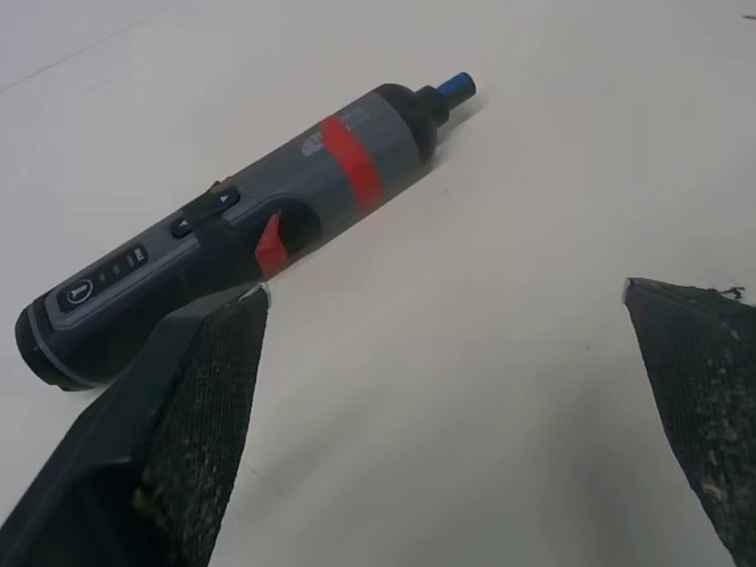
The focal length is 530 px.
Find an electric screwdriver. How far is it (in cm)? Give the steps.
Pixel: (306, 191)
Opposite edges: (31, 367), (473, 83)
Size in the image = √((473 − 31)² + (367 − 83)²) = 525 px
Physical size ≈ 17.4 cm
Depth = focal length × physical size ÷ size in the image = 530 × 17.4 ÷ 525 = 17.6 cm
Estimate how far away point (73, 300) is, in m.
0.158
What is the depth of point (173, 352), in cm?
6.8
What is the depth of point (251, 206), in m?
0.164
